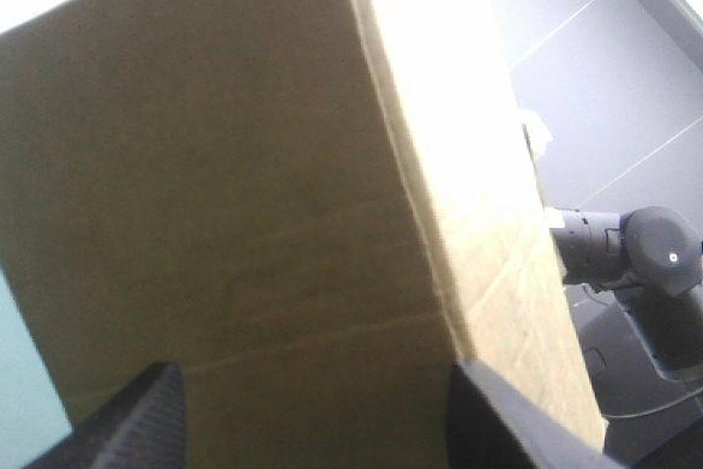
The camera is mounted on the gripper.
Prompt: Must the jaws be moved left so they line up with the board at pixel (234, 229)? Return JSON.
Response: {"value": true}

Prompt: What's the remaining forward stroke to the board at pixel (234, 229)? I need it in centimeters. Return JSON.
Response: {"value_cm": 1.8}

